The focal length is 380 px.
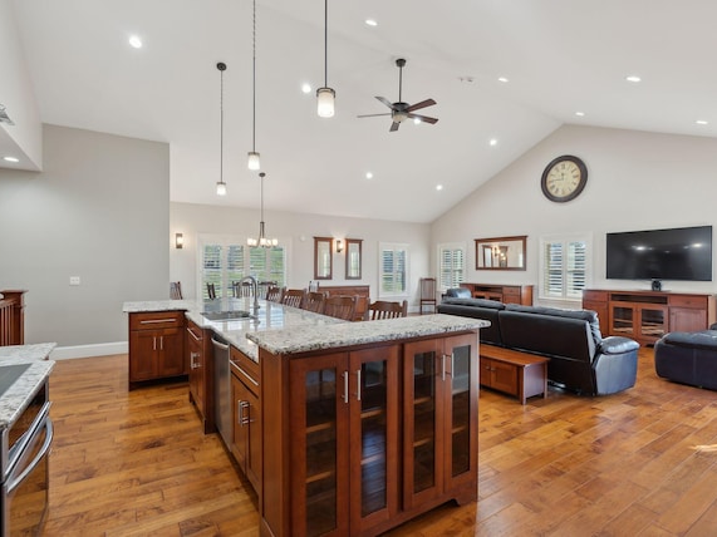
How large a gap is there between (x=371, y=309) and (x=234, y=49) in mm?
3774

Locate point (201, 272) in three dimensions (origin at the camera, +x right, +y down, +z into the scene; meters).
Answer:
(-3.55, 0.10, 8.74)

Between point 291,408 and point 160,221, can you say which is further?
point 160,221

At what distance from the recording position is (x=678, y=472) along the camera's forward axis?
2.48 meters

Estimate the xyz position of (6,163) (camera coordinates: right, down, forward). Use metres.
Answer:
(-4.51, -1.35, 5.03)

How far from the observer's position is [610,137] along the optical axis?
7.30 meters

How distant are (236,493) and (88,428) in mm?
1795

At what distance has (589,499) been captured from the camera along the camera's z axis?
7.24 feet

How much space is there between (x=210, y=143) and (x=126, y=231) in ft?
6.51

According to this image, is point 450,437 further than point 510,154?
No

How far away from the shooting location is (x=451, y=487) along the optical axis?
2.11 m

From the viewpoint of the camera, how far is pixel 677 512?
2077 mm

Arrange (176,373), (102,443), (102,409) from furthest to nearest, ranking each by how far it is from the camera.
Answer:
(176,373) > (102,409) > (102,443)

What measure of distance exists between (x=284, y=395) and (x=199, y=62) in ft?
16.0

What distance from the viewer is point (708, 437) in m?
2.97

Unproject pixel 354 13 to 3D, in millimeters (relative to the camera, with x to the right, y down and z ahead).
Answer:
(-33, -2712, 4031)

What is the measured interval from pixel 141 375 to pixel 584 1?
5339mm

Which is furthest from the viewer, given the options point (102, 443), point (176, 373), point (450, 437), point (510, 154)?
point (510, 154)

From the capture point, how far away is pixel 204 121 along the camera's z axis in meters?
5.97

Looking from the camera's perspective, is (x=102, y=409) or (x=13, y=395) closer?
(x=13, y=395)

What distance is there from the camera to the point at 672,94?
170 inches

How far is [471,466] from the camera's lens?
2.19 meters

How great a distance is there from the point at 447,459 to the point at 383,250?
907 cm
